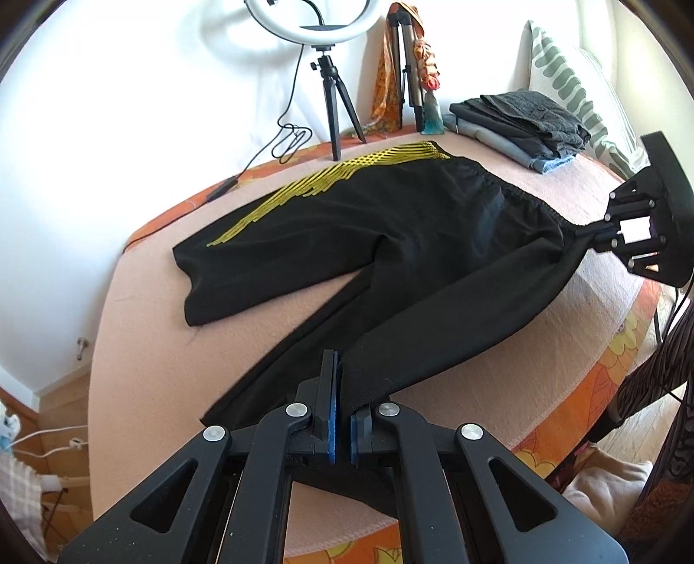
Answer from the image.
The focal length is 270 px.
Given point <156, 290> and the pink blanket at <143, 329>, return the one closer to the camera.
pink blanket at <143, 329>
